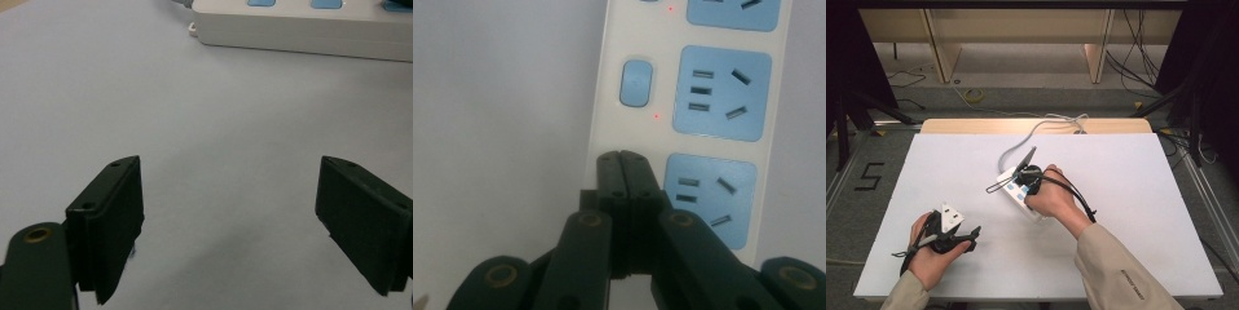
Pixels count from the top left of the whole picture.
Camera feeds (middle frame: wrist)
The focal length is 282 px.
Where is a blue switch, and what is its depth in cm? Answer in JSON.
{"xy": [637, 83], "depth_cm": 11.2}
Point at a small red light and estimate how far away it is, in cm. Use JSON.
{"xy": [656, 117], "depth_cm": 11.1}
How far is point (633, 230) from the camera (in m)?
0.08
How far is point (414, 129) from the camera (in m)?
0.15
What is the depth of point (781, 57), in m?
0.11
